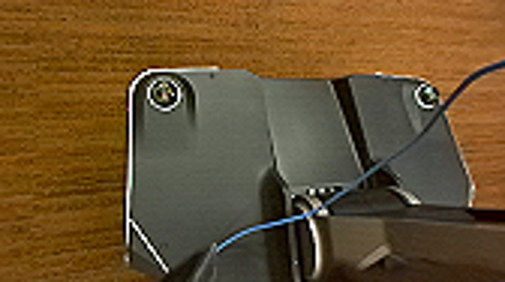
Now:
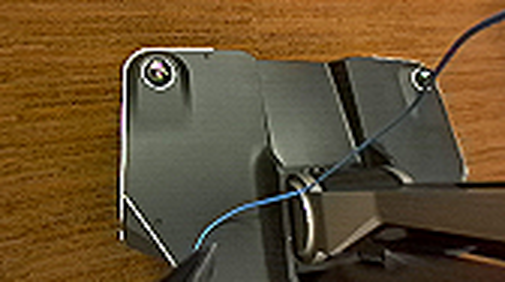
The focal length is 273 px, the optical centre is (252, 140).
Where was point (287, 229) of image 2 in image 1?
[293, 253]
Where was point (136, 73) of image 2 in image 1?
[142, 94]
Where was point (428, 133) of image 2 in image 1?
[433, 151]
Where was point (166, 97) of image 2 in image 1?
[172, 118]
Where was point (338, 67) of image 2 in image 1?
[341, 84]
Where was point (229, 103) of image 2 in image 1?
[235, 123]
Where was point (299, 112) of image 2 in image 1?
[303, 131]
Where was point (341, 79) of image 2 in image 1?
[344, 95]
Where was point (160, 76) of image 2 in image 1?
[166, 97]
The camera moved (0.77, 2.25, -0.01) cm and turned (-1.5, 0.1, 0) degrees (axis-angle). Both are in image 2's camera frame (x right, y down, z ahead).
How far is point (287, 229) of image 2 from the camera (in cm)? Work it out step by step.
Same point in image 1: (293, 253)
Lens distortion: small
Corrected for the turn = (293, 253) rotated by (1.5, -0.1, 0) degrees = (292, 245)
Disparity in y = 245 − 229 = 16 px
Pixels from centre = 245 − 140 = 105 px
Depth = (focal length × move down − pixels from centre × move ahead) ÷ disparity = (273 × 2.25 − 105 × (-0.01)) ÷ 16 = (614.25 − (-1.05)) ÷ 16 = 615.3 ÷ 16 = 38.5 cm
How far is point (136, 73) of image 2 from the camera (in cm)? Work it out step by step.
Same point in image 1: (142, 94)
Lens distortion: small
Corrected for the turn = (142, 94) rotated by (1.5, -0.1, 0) degrees = (141, 87)
Disparity in y = 87 − 73 = 14 px
Pixels from centre = 87 − 140 = -53 px
Depth = (focal length × move down − pixels from centre × move ahead) ÷ disparity = (273 × 2.25 − (-53) × (-0.01)) ÷ 14 = (614.25 − 0.53) ÷ 14 = 613.72 ÷ 14 = 43.8 cm
